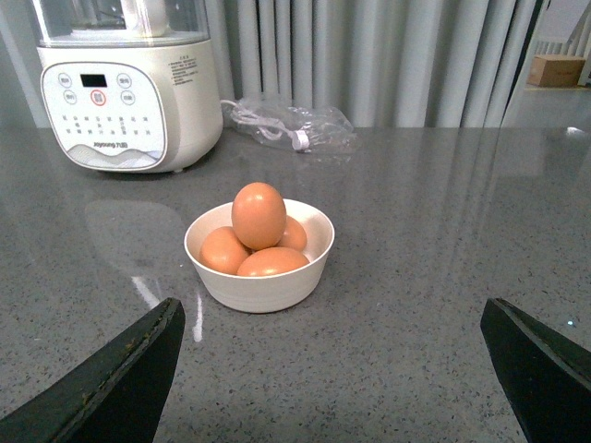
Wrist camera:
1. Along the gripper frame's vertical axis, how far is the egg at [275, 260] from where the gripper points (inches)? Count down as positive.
3.3
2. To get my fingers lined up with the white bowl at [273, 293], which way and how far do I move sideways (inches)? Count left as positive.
0.9
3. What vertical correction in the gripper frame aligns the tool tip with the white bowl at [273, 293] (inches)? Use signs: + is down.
3.9
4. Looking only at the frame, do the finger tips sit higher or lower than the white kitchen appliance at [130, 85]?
lower
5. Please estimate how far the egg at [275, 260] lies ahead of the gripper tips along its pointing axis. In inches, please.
5.6
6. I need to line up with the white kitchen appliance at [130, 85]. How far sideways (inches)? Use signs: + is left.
7.9
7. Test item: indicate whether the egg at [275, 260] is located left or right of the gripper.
left
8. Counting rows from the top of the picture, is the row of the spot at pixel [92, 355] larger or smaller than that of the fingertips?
larger
